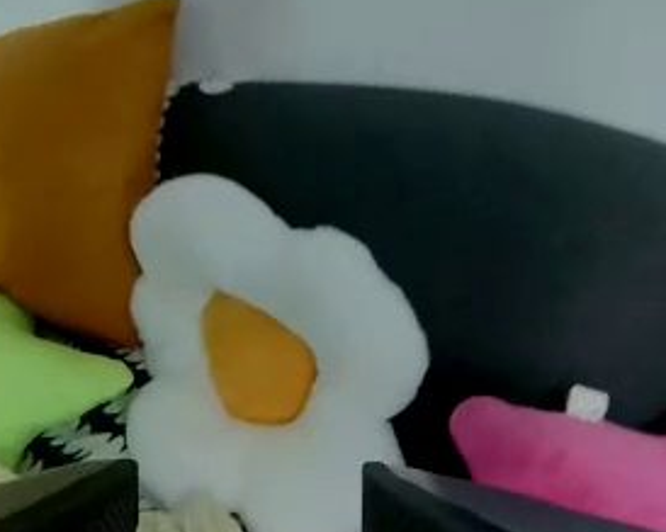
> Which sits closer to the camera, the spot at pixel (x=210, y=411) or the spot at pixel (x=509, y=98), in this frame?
The spot at pixel (x=509, y=98).
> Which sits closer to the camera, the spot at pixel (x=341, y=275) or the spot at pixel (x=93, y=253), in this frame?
The spot at pixel (x=341, y=275).
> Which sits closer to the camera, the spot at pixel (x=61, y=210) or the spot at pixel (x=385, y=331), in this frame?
The spot at pixel (x=385, y=331).
